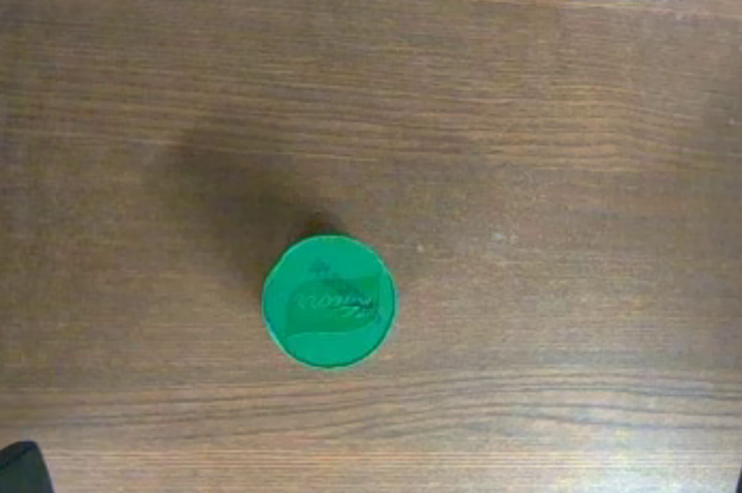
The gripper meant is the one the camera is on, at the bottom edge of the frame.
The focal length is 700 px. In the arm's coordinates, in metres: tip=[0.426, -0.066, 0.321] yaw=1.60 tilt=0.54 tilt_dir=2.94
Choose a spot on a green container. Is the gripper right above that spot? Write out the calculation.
Green container: pixel (329, 296)
Spot straight below the gripper: (328, 332)
Error right in the image ~ -0.001 m
Error up in the image ~ 0.017 m
Image right, in the arm's axes = (cos(yaw), sin(yaw)) = (cos(1.60), sin(1.60)) = (-0.029, 1.000)
Image up, in the arm's axes = (-sin(yaw), cos(yaw)) = (-1.000, -0.029)
Move = error right * image right + error up * image up = -0.001 * (-0.029, 1.000) + 0.017 * (-1.000, -0.029) = (-0.017, -0.001) m
New position = tip + move = (0.426, -0.066) + (-0.017, -0.001) = (0.409, -0.067) m
Distance to move = sqrt((-0.017)**2 + (-0.001)**2) = 0.017 m
Lined up (within 0.02 m)? 0.017 < 0.02, so yes
